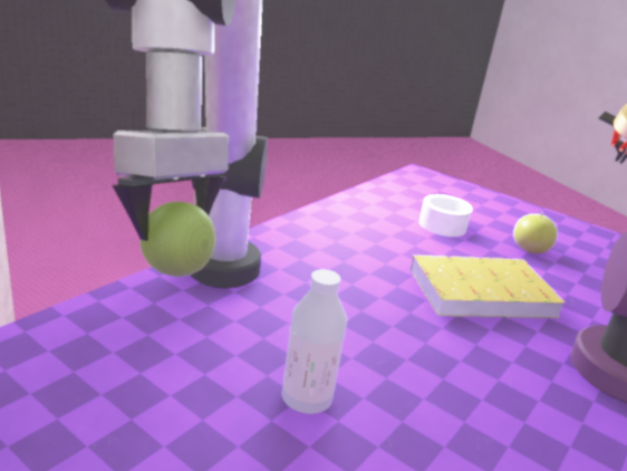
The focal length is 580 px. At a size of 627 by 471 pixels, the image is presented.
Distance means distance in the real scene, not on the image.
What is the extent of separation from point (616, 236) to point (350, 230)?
1.932ft

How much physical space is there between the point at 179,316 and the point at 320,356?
0.254 m

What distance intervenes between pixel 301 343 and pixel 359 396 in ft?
0.409

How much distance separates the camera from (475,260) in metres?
0.994

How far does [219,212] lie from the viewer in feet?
2.739

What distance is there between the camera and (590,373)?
0.767 meters

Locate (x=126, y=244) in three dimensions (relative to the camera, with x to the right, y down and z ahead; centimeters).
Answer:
(-85.6, 4.4, 265.6)

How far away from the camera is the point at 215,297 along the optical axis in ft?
2.758

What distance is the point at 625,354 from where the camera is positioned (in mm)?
755

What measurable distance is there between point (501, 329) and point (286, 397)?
37.0cm

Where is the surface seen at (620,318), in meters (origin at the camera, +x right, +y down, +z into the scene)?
(0.392, 0.106, 0.757)

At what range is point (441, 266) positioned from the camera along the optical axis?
0.959 meters

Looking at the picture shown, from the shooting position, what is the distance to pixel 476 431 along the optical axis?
0.664 meters

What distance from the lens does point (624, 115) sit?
3.221 feet

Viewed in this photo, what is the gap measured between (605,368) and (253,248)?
1.689ft

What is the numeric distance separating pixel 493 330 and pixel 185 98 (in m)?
0.583

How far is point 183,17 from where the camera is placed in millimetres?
458

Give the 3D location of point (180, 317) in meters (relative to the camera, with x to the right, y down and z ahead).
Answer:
(-0.180, 0.111, 0.785)
